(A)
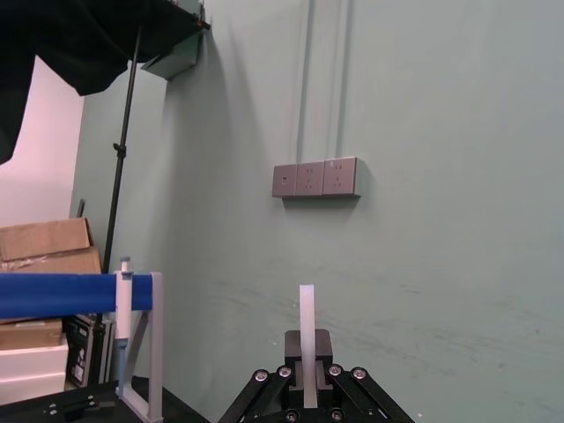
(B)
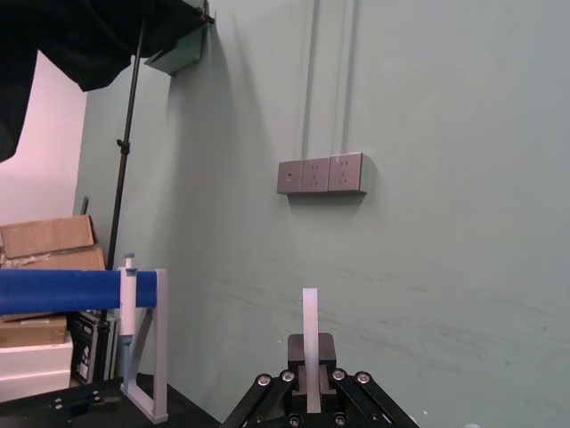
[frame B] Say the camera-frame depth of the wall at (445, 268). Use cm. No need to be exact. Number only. 67
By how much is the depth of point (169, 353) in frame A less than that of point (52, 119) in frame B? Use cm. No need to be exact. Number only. 99
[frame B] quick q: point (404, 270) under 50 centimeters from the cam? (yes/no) no
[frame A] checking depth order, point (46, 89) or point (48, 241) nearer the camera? point (48, 241)
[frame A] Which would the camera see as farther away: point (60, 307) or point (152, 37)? point (152, 37)
